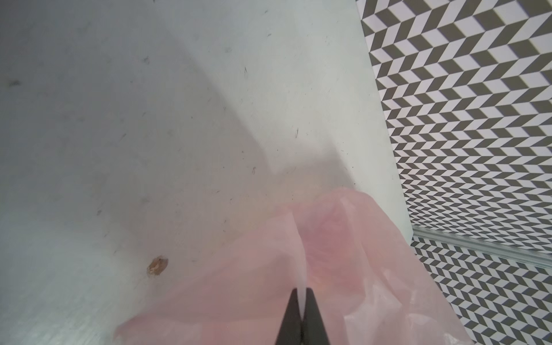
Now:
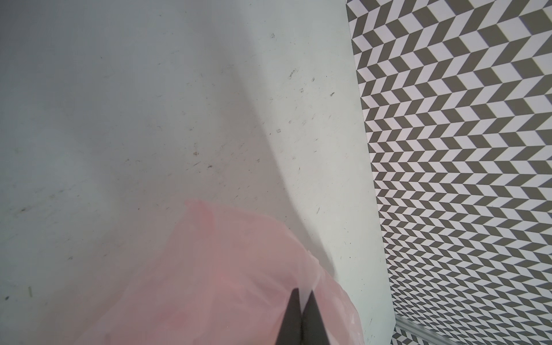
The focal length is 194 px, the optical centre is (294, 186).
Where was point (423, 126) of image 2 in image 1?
out of view
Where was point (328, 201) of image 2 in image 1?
[313, 117]
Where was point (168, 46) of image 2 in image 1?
out of view
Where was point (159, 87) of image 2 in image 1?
out of view
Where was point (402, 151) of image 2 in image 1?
[416, 16]
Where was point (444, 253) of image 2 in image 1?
[471, 152]
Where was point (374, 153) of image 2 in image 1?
[375, 34]
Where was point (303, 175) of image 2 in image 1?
[262, 82]
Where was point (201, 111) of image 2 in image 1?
out of view
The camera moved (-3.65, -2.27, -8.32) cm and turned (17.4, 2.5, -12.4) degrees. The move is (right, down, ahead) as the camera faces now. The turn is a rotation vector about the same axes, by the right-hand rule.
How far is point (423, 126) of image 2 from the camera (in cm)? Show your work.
Match in image 1: out of view, so can't triangulate
Estimated depth ≈ 36.6 cm
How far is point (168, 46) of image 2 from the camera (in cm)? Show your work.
Match in image 1: out of view, so can't triangulate
Estimated depth ≈ 14.1 cm
